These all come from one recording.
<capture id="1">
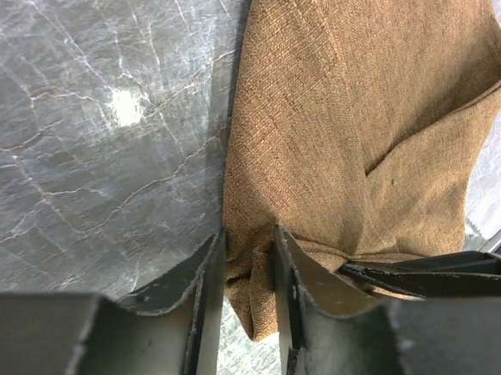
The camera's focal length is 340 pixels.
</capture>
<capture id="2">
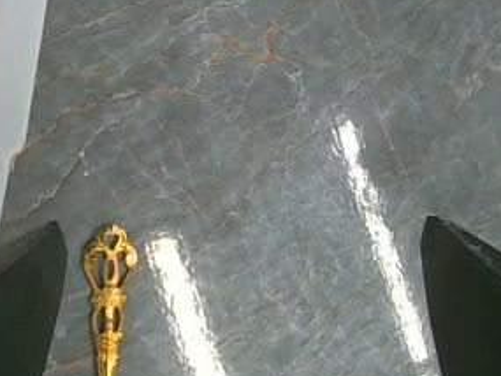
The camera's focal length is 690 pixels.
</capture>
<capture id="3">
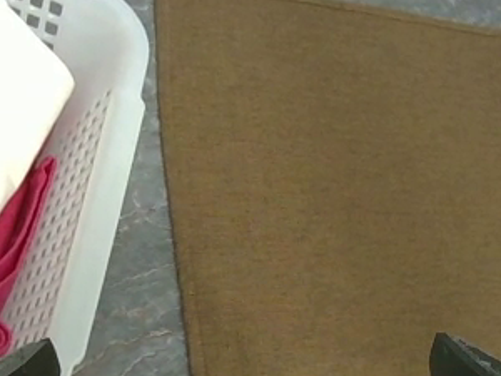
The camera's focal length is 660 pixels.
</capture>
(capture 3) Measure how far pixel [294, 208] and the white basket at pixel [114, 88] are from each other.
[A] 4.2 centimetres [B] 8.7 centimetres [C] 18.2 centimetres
[C] 18.2 centimetres
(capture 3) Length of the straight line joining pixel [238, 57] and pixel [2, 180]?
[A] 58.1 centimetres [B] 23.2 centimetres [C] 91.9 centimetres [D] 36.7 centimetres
[B] 23.2 centimetres
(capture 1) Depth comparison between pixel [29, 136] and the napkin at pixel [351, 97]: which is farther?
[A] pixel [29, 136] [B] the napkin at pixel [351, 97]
[B] the napkin at pixel [351, 97]
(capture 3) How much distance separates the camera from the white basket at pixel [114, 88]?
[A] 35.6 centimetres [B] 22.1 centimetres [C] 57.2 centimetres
[A] 35.6 centimetres
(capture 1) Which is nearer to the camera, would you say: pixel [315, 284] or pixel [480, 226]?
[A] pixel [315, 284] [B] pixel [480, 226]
[A] pixel [315, 284]
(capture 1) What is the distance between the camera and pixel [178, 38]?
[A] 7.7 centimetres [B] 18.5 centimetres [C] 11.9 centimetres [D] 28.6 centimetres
[C] 11.9 centimetres
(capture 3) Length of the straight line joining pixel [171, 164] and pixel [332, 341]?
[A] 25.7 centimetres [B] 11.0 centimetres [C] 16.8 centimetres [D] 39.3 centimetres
[C] 16.8 centimetres
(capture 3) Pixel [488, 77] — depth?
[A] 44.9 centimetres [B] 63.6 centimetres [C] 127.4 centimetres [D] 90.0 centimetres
[B] 63.6 centimetres
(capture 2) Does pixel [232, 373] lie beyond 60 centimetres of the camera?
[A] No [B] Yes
[A] No
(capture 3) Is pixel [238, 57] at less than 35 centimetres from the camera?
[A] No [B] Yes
[A] No
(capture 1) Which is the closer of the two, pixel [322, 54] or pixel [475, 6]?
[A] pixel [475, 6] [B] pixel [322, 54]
[B] pixel [322, 54]
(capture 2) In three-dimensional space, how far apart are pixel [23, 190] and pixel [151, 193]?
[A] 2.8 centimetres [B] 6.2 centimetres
[B] 6.2 centimetres
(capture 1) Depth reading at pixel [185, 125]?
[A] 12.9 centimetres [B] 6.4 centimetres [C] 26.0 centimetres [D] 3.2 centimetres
[A] 12.9 centimetres
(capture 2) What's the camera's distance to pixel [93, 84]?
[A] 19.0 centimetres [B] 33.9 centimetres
[B] 33.9 centimetres
